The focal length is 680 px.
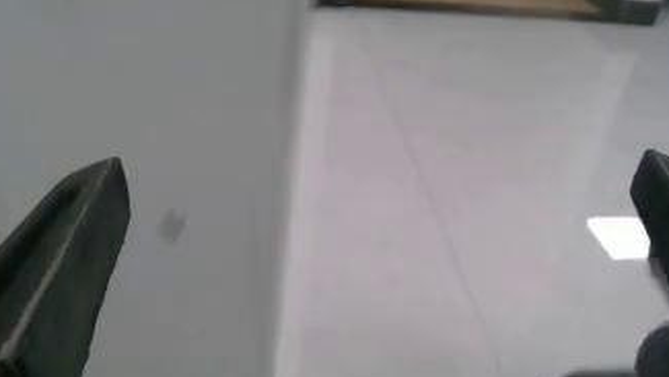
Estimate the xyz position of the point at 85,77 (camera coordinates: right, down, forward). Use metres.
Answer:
(-0.147, -0.066, 0.399)

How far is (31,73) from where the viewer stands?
389 millimetres

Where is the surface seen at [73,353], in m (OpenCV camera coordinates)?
(-0.038, 0.024, 0.096)

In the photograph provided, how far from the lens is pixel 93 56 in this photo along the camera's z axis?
39.3cm

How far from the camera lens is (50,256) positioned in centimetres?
9.4

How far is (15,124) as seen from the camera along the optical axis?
40.2 centimetres

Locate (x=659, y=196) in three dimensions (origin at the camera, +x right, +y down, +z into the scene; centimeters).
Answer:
(5.6, 0.1, 11.4)

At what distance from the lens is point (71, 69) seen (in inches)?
15.50

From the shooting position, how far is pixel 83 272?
0.335ft

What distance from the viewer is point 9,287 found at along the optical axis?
0.089m

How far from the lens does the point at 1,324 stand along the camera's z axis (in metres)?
0.083

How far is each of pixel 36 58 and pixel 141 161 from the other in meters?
0.083

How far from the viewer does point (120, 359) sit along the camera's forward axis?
0.508 metres
